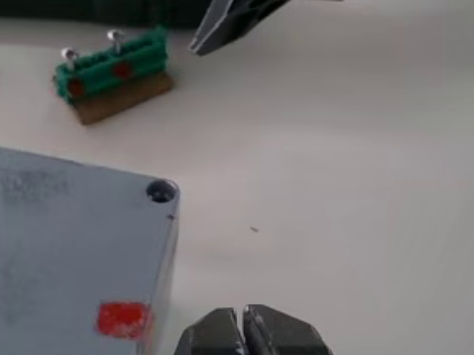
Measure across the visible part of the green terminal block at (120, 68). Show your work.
Real span ≈ 4.6 cm
Opposite edges: (59, 94), (165, 51)
Span in pixels = √((165 − 59)² + (94 − 51)²) = 114 px
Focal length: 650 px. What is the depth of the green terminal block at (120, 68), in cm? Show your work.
Depth = focal length × real span ÷ span in pixels = 650 × 4.6 ÷ 114 = 26.2 cm
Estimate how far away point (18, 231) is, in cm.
15.4
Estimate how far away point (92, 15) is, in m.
0.268
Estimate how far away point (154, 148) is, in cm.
24.9
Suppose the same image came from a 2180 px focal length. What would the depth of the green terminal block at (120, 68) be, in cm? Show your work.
Depth = focal length × real span ÷ span in pixels = 2180 × 4.6 ÷ 114 = 88.0 cm
